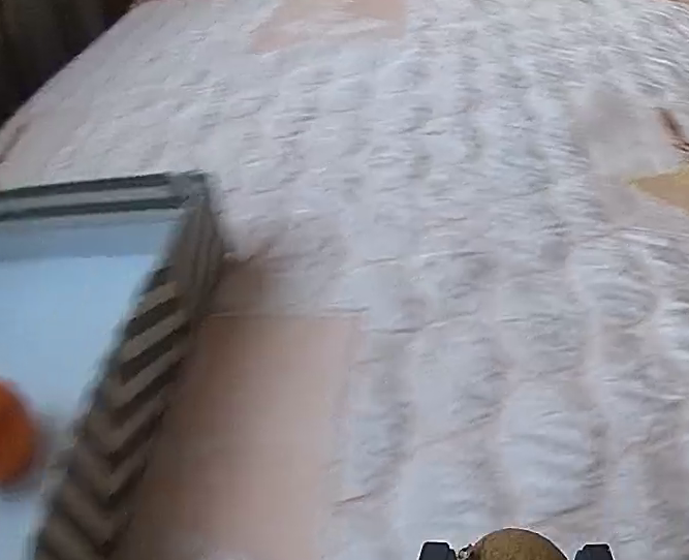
How far is the surface at (176, 251) from where the picture was taken, in cm? 19.4cm
depth check: the surface at (194, 428) vs the surface at (82, 187), which is farther the surface at (82, 187)
Can you tell how far the surface at (440, 439) is from the camera, in cm? 16.9cm
